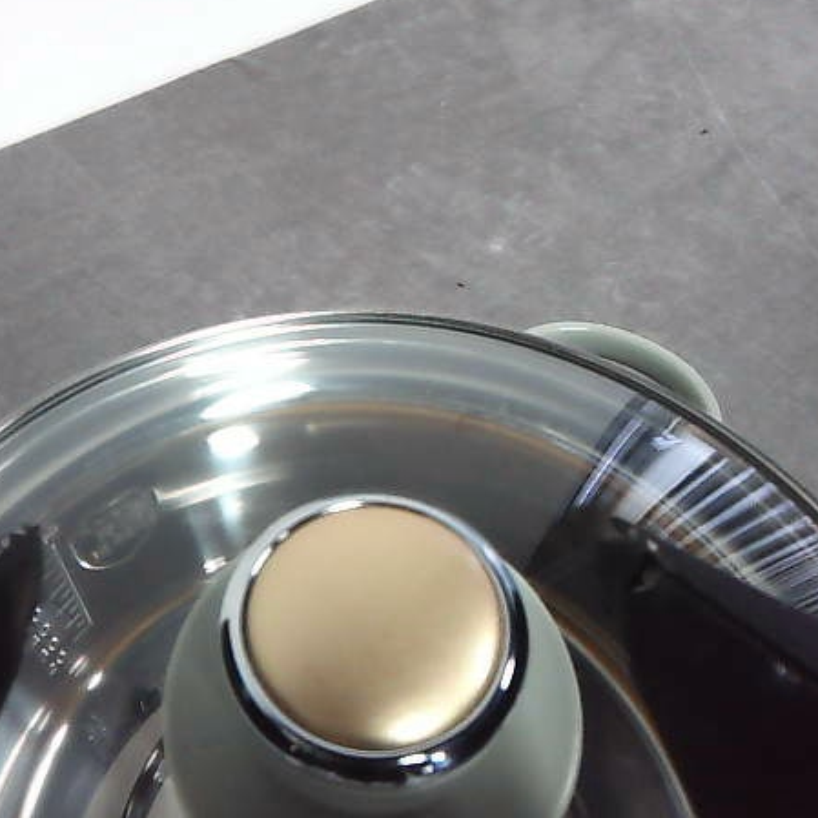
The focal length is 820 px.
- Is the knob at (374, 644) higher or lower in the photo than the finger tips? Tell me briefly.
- In the photo, the knob at (374, 644) appears lower than the finger tips.
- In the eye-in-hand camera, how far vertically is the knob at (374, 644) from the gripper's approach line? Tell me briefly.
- Moving 0.8 cm down aligns it.
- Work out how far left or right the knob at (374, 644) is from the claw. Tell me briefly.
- It's 0.8 cm to the right.
